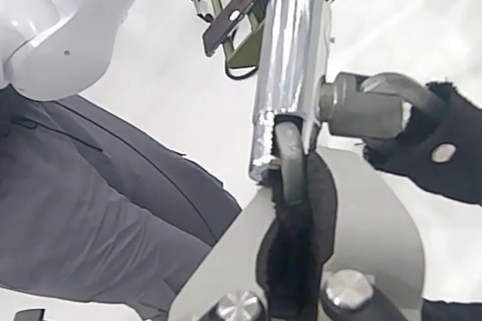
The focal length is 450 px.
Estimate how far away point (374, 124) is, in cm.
12.5
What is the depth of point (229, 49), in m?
0.756
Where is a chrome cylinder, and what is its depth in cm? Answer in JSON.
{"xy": [293, 55], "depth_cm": 12.1}
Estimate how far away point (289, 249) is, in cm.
11.3
